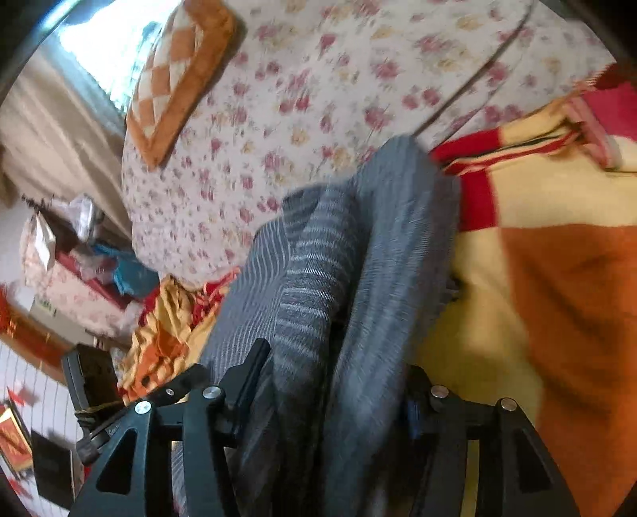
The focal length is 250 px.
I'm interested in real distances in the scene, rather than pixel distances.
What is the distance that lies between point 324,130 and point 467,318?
10.00 inches

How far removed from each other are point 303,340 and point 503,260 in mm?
117

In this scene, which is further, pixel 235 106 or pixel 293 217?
pixel 235 106

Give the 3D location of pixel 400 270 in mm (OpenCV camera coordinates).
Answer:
(32, -5, 94)

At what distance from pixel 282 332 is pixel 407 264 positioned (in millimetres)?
57

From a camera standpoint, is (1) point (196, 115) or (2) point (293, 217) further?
(1) point (196, 115)

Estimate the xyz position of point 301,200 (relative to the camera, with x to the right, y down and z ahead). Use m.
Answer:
(-0.012, -0.050, 0.147)

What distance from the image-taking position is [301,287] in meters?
0.10

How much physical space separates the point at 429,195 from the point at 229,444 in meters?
0.14

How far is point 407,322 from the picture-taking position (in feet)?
0.27

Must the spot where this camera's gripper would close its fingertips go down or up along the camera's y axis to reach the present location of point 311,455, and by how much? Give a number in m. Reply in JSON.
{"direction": "down", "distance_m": 0.027}

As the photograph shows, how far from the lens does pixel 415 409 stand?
2.73 inches

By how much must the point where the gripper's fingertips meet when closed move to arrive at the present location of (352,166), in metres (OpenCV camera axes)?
(0.036, -0.169, 0.131)

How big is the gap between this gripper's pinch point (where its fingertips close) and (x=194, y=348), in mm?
385

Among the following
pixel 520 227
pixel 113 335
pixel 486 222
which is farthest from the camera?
pixel 113 335

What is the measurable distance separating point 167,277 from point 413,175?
777 millimetres

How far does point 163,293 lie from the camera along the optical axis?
625mm

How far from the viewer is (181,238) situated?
0.56 m

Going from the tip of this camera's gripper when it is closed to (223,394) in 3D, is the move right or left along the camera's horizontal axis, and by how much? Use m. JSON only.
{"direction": "left", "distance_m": 0.035}

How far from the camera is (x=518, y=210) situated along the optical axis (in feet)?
0.39

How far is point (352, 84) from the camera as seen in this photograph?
20.8cm

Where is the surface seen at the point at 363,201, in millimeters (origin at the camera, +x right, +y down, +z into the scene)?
(25, -46, 135)

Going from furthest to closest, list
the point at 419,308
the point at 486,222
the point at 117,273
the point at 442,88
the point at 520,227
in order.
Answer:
the point at 117,273 > the point at 442,88 > the point at 486,222 > the point at 520,227 > the point at 419,308

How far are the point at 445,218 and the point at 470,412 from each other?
9.2 cm

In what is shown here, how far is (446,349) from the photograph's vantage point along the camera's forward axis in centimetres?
11.2

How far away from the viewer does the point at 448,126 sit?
187 mm
